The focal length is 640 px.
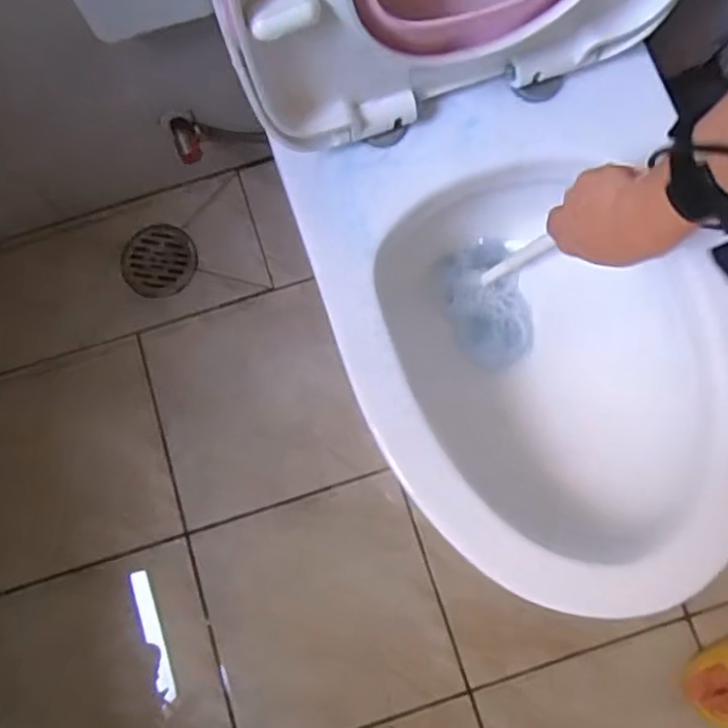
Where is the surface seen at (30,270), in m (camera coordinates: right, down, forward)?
(-0.492, -0.138, 0.947)

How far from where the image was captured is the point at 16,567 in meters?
0.879

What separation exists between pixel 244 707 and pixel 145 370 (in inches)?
18.79

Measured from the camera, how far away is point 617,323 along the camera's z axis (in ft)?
2.107

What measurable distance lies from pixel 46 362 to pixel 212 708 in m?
0.530

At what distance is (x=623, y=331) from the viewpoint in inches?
25.13

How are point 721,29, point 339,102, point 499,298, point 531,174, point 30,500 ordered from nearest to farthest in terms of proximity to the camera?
point 339,102 → point 531,174 → point 499,298 → point 721,29 → point 30,500

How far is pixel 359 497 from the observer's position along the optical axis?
89.0 centimetres

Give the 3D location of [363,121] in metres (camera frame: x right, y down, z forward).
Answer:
(0.000, -0.207, 0.549)

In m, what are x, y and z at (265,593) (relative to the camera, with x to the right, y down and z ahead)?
(-0.132, 0.308, 0.861)

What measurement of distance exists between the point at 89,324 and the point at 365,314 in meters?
0.557

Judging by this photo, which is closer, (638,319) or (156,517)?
(638,319)

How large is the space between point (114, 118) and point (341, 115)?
0.423 m

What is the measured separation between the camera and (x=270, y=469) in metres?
0.896

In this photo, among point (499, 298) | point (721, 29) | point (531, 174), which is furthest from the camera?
point (721, 29)

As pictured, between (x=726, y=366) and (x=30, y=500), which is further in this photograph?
(x=30, y=500)

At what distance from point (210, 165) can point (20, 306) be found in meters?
0.342

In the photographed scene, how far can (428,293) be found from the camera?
2.404 feet

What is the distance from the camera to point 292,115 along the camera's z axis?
526mm

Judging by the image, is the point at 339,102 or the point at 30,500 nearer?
the point at 339,102

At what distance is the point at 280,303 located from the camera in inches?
37.25

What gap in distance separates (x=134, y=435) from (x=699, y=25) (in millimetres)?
928

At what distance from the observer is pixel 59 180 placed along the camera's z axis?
0.869m
